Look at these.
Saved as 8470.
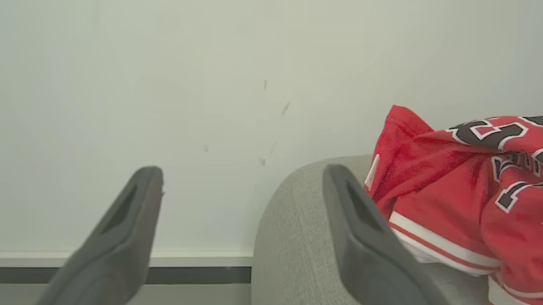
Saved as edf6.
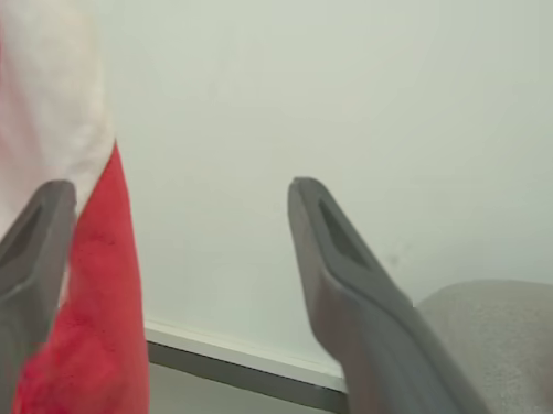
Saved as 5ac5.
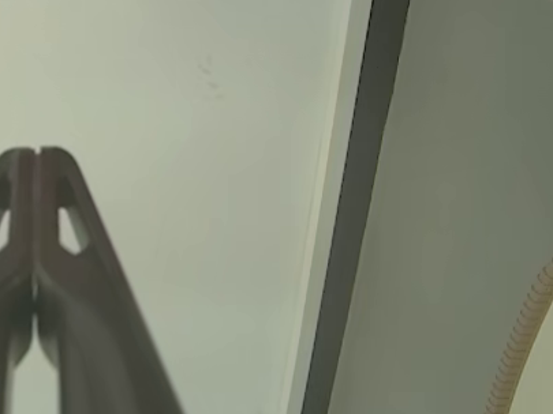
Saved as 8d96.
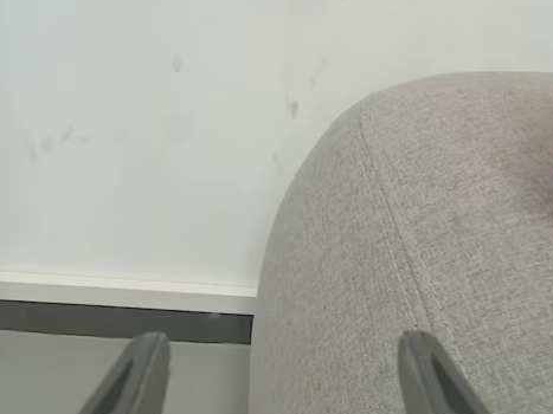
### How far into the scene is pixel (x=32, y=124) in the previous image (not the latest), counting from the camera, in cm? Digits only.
61.7

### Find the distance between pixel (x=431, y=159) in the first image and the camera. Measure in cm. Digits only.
30.7

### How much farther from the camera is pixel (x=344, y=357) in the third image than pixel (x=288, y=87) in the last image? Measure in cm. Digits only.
46.9

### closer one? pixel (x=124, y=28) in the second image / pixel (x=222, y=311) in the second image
pixel (x=124, y=28) in the second image

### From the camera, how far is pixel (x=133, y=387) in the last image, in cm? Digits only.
9.1

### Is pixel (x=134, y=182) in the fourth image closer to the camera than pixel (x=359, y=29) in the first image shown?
yep

